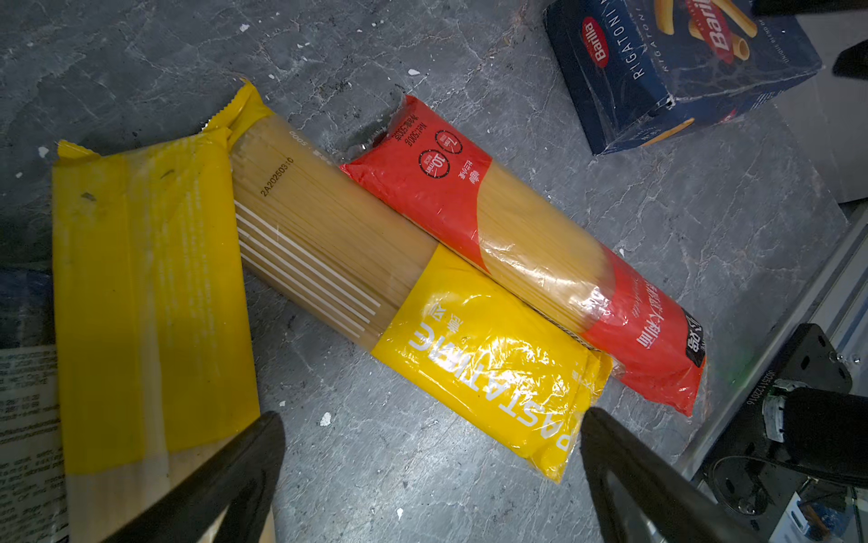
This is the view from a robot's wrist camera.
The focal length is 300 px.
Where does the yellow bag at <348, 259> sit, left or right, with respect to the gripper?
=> left
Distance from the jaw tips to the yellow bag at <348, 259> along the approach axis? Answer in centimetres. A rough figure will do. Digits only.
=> 10
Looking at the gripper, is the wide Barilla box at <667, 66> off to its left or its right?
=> right
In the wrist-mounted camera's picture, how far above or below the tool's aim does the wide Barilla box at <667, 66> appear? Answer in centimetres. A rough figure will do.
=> up: 11
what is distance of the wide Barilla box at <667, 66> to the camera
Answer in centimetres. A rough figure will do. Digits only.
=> 23
